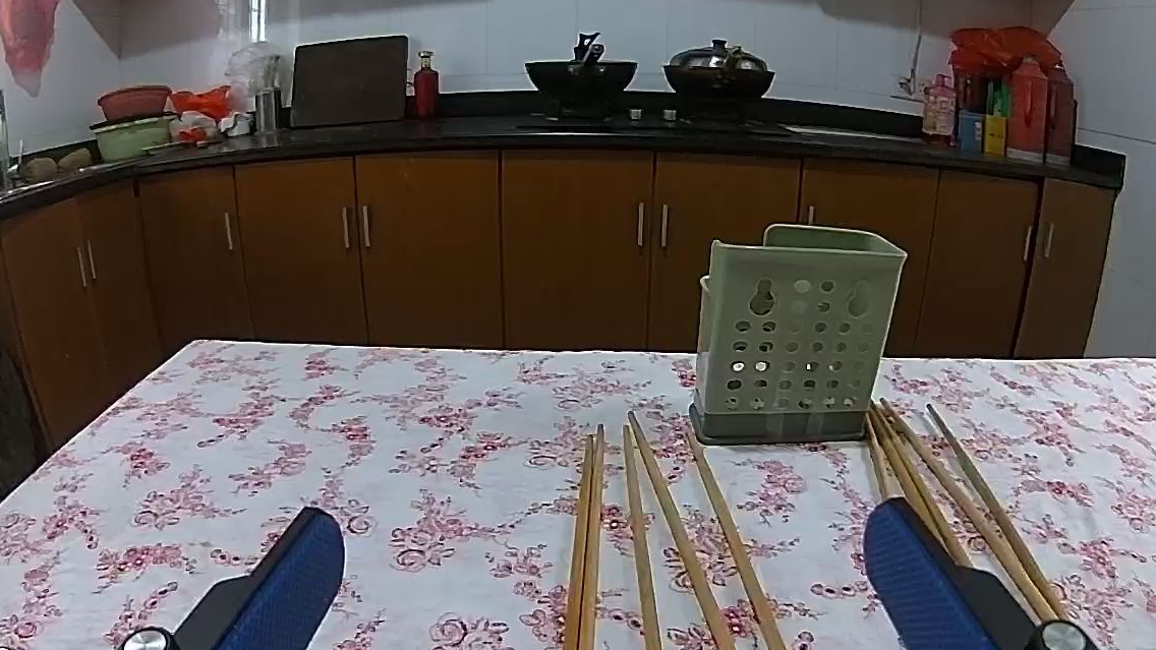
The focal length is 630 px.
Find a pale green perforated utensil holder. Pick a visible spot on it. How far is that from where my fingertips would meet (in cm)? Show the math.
Where the fingertips would meet: at (603, 493), depth: about 13.1 cm
Pale green perforated utensil holder: at (796, 313), depth: about 39.4 cm
Ahead = object depth - fingertip depth = 39.4 - 13.1 = 26.3 cm
Right of the fingertips: about 12.5 cm
Down from the fingertips: about -4.5 cm
Straight-line distance = sqrt(ahead^2 + right^2 + down^2) = sqrt(26.3^2 + 12.5^2 + (-4.5)^2) = 29.5 cm
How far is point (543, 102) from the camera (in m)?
1.927
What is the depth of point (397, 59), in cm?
185.9
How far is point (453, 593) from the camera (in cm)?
28.6
